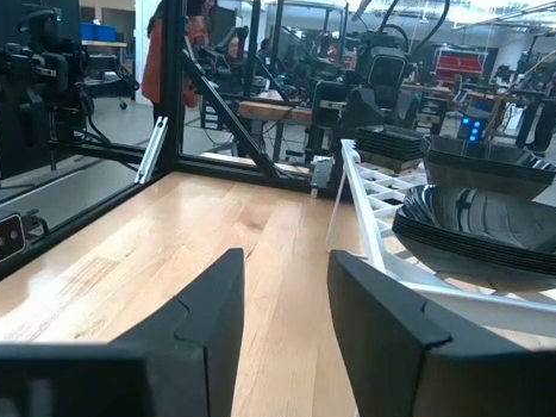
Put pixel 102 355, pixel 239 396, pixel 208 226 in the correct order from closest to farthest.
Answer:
pixel 102 355, pixel 239 396, pixel 208 226

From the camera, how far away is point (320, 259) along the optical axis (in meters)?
0.52

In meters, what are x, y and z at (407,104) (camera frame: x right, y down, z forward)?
(0.183, -0.148, 0.562)

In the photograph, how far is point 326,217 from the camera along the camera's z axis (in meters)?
0.67

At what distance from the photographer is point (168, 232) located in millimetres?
529

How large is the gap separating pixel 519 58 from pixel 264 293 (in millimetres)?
4813

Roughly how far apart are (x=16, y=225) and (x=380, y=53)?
0.55m

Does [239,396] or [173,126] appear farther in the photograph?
[173,126]

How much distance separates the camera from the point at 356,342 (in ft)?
0.28

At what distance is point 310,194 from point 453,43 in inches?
165.76

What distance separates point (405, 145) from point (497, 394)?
0.41 meters

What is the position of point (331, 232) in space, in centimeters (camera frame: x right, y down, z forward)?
(8.0, 3.7, 59.7)

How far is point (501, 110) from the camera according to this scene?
14.049ft

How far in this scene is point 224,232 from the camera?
553 millimetres

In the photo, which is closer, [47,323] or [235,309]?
[235,309]

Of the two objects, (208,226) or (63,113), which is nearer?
(208,226)

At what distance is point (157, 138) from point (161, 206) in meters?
0.19

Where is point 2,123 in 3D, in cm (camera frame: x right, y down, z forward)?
(-178.0, -55.2, 235.8)

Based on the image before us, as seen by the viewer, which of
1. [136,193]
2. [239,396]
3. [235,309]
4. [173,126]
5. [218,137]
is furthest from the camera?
[218,137]

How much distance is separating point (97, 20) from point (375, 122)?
4126 mm

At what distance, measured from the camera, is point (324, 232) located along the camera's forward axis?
23.68 inches

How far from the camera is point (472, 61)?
4.21m

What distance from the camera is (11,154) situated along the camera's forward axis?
2.47 m
